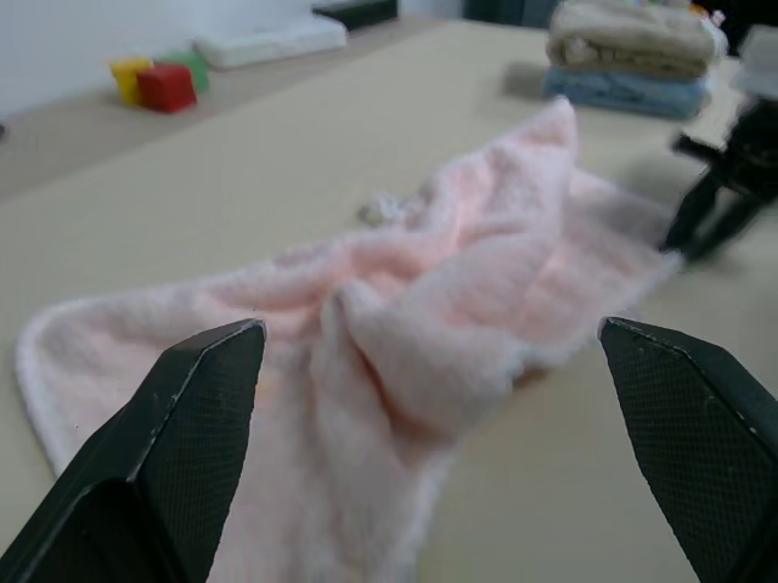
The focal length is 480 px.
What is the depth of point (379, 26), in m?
0.812
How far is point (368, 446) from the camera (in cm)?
19.3
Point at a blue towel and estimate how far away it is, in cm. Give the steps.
Location: (665, 97)
Edges: (543, 88), (709, 99)
Span in the image = sqrt((709 - 543)^2 + (99 - 88)^2) = 166 px
Real span ≈ 16.2 cm
Depth = focal length * real span / span in the image = 480 * 16.2 / 166 = 46.8 cm
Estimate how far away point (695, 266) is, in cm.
28.7
